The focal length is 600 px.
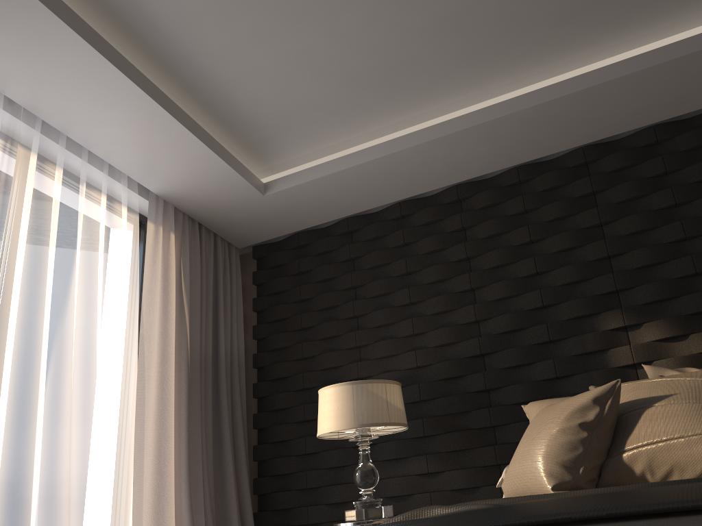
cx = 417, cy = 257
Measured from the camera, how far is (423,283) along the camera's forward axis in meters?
3.74

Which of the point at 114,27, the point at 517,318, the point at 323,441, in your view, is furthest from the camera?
the point at 323,441

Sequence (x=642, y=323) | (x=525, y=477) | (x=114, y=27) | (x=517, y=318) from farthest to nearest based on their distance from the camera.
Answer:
(x=517, y=318), (x=642, y=323), (x=114, y=27), (x=525, y=477)

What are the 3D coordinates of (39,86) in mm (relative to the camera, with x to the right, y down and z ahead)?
(-1643, -742, 2622)

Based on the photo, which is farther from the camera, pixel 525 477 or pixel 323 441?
pixel 323 441

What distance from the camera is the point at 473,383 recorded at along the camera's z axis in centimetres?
340

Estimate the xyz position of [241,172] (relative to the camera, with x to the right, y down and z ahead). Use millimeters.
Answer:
(-1018, -492, 3498)

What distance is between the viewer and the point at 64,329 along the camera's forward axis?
2.76 metres

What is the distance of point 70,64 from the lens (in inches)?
99.1

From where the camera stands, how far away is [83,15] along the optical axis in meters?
2.52

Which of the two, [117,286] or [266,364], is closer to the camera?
[117,286]

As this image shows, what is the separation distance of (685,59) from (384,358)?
91.1 inches

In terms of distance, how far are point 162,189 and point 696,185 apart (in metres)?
3.00

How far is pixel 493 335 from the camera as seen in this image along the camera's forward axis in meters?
3.44

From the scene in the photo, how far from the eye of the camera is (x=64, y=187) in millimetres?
2955

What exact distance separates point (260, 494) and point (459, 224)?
2.11 meters

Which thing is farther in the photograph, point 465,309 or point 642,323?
point 465,309

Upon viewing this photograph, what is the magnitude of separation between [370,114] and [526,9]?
1032mm

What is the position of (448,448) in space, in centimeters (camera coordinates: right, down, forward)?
(17, 107, 335)

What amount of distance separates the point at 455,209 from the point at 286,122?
1.16 m

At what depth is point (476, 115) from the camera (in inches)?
128

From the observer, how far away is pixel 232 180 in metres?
3.52

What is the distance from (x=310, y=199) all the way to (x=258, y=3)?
146 cm
